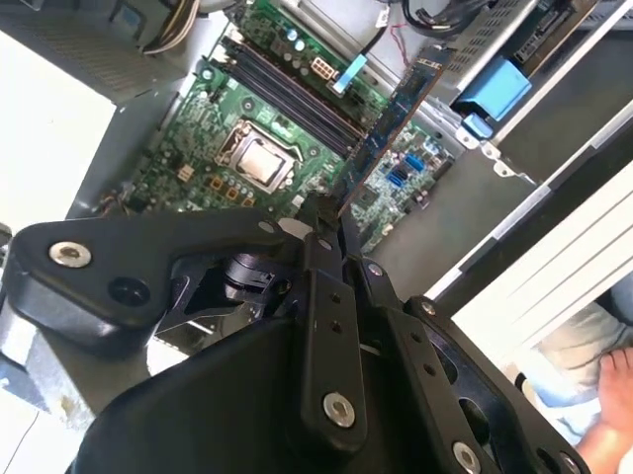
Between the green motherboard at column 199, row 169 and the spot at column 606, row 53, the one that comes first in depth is the spot at column 606, row 53.
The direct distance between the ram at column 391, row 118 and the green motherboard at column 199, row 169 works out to 284mm.
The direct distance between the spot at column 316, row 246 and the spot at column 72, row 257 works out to 70mm.
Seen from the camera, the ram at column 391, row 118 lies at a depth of 147mm.
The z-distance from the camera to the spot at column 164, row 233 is 85mm.
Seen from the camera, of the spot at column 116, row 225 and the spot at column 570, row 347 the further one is the spot at column 570, row 347.
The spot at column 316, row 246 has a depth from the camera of 124mm.
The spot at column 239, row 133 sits 371mm from the camera.
